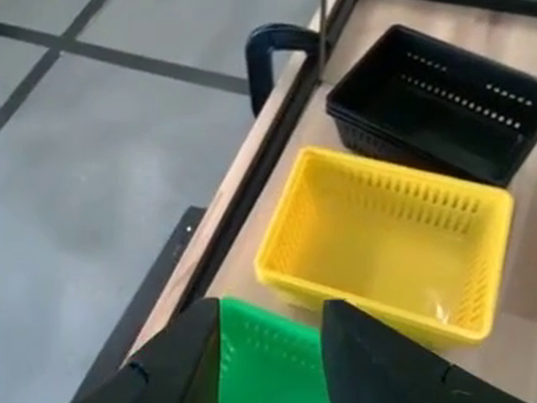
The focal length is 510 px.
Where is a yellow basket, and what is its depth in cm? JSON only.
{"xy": [385, 240], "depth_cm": 42.0}
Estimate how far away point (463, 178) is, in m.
0.392
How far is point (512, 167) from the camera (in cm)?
38.3
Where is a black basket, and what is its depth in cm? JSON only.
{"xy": [436, 110], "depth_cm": 47.7}
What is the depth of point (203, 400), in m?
0.077
